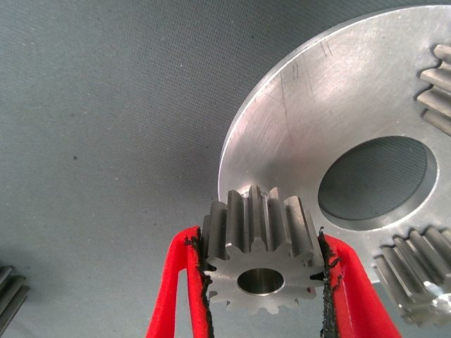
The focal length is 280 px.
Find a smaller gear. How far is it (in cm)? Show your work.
Location: (412, 267)
Edge pixels: (412, 230), (412, 322)
Size in the image = 322 - 230 = 92 px
True size ≈ 4.2 cm
Depth = focal length · true size / size in the image = 280 · 4.2 / 92 = 12.8 cm
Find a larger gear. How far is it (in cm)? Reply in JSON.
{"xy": [262, 251], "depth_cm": 7.9}
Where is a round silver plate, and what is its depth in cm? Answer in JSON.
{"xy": [343, 91], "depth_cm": 9.9}
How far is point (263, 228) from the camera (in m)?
0.08
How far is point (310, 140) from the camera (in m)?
0.11
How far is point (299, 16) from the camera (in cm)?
9.2
